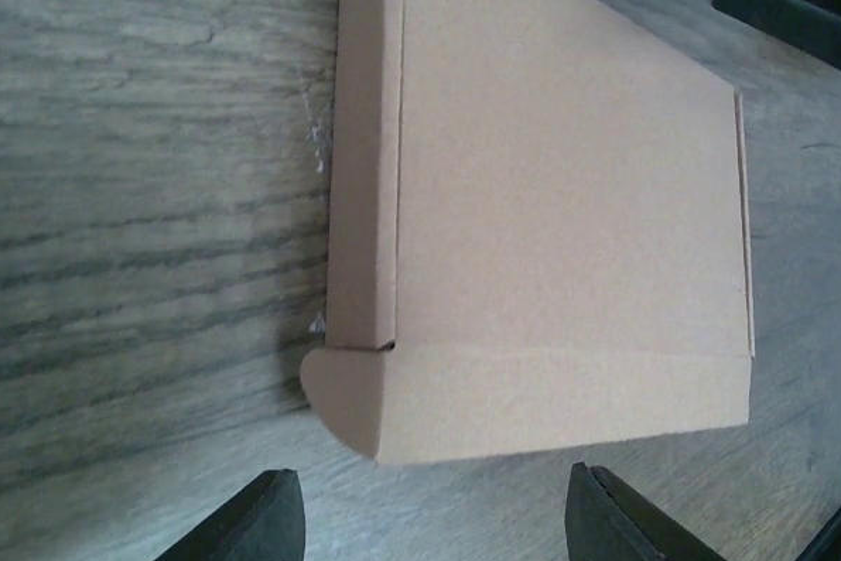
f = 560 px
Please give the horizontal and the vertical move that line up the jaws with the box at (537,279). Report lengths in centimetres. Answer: right: 3.2 / up: 0.5
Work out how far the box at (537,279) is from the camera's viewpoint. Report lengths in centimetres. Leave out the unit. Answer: 17.1
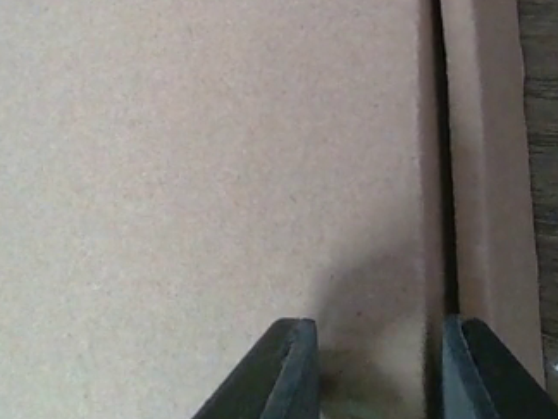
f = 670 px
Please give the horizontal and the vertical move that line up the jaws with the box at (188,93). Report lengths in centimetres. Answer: left: 3.2 / up: 2.7
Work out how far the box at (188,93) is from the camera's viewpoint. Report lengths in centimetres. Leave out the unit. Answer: 11.4
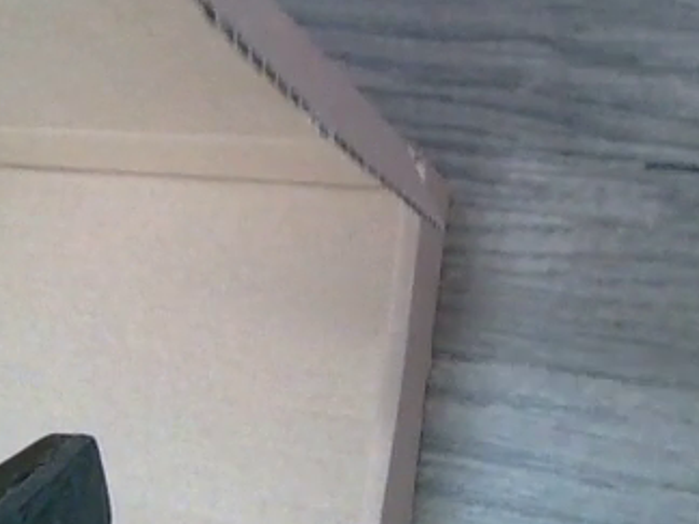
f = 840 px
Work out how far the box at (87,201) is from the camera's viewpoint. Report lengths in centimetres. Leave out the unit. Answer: 25.8
